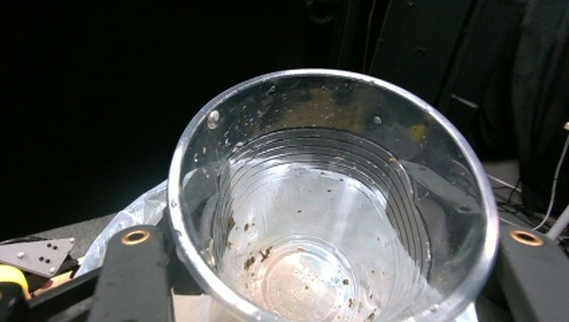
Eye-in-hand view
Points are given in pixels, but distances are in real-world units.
- How far do you reckon the point at 97,163 is from the point at 19,34? Tell me briefly.
- Around 413 millimetres, point to point.
- distance camera the point at 97,163
Tell me briefly.
- Estimated at 977 millimetres.
- hey which is further back, the point at 287,63 or the point at 14,260
Answer in a sentence.
- It's the point at 287,63.
